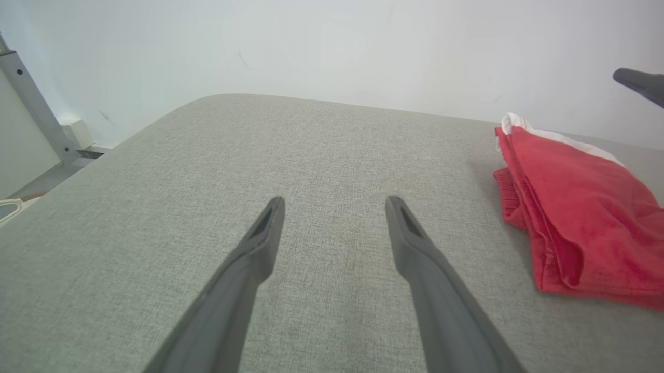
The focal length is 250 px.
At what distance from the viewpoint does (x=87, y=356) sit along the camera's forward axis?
0.14m

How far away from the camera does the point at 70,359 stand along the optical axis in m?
0.14

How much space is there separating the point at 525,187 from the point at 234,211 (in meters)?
0.24

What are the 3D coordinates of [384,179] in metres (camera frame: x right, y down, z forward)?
(0.052, -0.018, 0.250)

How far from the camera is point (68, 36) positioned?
1.882 ft

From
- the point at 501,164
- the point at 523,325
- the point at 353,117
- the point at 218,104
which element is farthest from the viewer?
the point at 218,104

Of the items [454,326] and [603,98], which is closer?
[454,326]

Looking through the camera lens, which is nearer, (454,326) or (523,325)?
(454,326)

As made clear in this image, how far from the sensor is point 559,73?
499 mm

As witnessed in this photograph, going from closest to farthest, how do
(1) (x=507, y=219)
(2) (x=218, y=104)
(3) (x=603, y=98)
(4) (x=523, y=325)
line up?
(4) (x=523, y=325)
(1) (x=507, y=219)
(2) (x=218, y=104)
(3) (x=603, y=98)

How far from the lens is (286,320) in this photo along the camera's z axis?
0.16 meters

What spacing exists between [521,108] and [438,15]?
28.2 cm

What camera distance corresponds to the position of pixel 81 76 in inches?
24.98

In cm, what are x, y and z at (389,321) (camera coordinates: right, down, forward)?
(3.7, 8.0, 15.9)

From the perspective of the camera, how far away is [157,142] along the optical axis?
0.31m

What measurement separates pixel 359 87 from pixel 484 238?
476mm

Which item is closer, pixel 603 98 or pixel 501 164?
pixel 501 164

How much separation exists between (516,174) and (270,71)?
21.69 inches

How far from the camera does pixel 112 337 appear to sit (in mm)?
145

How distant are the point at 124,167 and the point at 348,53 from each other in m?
0.47

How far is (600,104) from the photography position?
0.52 metres

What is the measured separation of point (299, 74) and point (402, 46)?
0.23 meters

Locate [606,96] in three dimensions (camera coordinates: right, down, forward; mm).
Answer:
(601, -220, 506)
